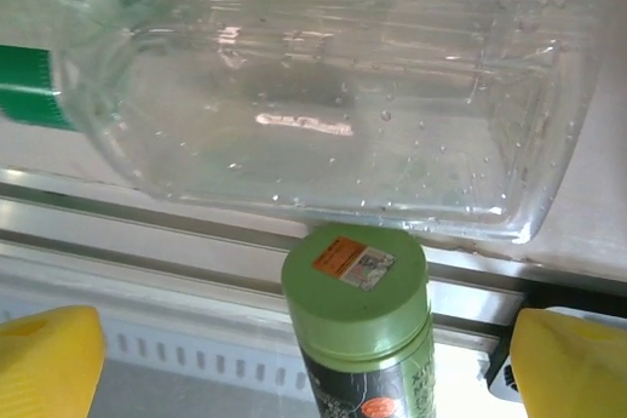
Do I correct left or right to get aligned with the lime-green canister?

right

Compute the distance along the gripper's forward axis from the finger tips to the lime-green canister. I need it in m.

0.036 meters

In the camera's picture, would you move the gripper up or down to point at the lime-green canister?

down

